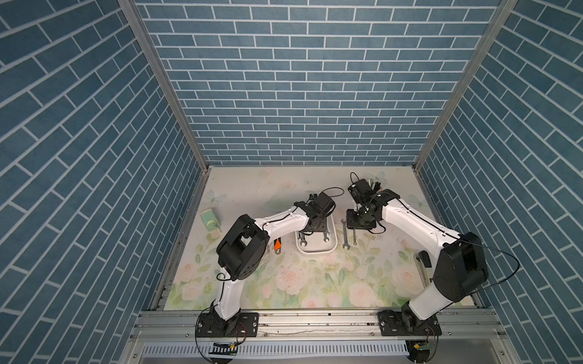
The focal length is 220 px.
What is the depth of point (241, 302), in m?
0.802
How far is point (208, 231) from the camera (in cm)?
97.1
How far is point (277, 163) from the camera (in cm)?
126.7
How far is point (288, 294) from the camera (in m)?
0.816
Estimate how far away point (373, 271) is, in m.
0.876
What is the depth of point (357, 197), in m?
0.714
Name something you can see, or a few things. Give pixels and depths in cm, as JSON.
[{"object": "aluminium base rail", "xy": [351, 326], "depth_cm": 76.3}, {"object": "green sponge block", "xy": [210, 220], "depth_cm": 93.5}]
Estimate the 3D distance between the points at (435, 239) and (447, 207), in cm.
65.8
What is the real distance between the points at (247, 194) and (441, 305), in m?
0.871
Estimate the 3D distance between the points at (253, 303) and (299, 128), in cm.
77.4
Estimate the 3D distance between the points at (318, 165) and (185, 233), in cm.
74.9
